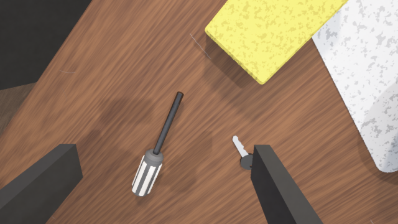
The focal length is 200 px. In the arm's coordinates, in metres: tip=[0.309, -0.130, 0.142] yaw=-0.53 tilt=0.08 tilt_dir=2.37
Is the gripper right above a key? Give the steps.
Key: at (244, 154)
Spot straight below the gripper: (185, 112)
Offset right in the image: about 0.062 m
Offset up in the image: about -0.043 m
Image right, in the arm's axes = (cos(yaw), sin(yaw)) = (cos(-0.53), sin(-0.53)) = (0.863, -0.506)
Image up, in the arm's axes = (-sin(yaw), cos(yaw)) = (0.506, 0.863)
Move = offset right * image right + offset up * image up = 0.062 * (0.863, -0.506) + (-0.043) * (0.506, 0.863) = (0.032, -0.068) m
New position = tip + move = (0.309, -0.130) + (0.032, -0.068) = (0.341, -0.198) m
Length of the move = sqrt(0.032^2 + (-0.068)^2) = 0.075 m
Lined up (within 0.02 m)? 0.075 >= 0.02, so no
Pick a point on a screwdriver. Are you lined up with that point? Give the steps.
Screwdriver: at (154, 155)
Spot straight below the gripper: (185, 112)
Offset right in the image: about -0.029 m
Offset up in the image: about -0.041 m
Image right, in the arm's axes = (cos(yaw), sin(yaw)) = (cos(-0.53), sin(-0.53)) = (0.863, -0.506)
Image up, in the arm's axes = (-sin(yaw), cos(yaw)) = (0.506, 0.863)
Move = offset right * image right + offset up * image up = -0.029 * (0.863, -0.506) + (-0.041) * (0.506, 0.863) = (-0.046, -0.021) m
New position = tip + move = (0.309, -0.130) + (-0.046, -0.021) = (0.263, -0.151) m
Length of the move = sqrt((-0.046)^2 + (-0.021)^2) = 0.051 m
Lined up (within 0.02 m)? 0.051 >= 0.02, so no
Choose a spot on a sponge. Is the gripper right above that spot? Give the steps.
Sponge: at (268, 30)
Spot straight below the gripper: (185, 112)
Offset right in the image: about 0.066 m
Offset up in the image: about 0.076 m
Image right, in the arm's axes = (cos(yaw), sin(yaw)) = (cos(-0.53), sin(-0.53)) = (0.863, -0.506)
Image up, in the arm's axes = (-sin(yaw), cos(yaw)) = (0.506, 0.863)
Move = offset right * image right + offset up * image up = 0.066 * (0.863, -0.506) + 0.076 * (0.506, 0.863) = (0.095, 0.032) m
New position = tip + move = (0.309, -0.130) + (0.095, 0.032) = (0.404, -0.098) m
Length of the move = sqrt(0.095^2 + 0.032^2) = 0.100 m
Lined up (within 0.02 m)? 0.100 >= 0.02, so no
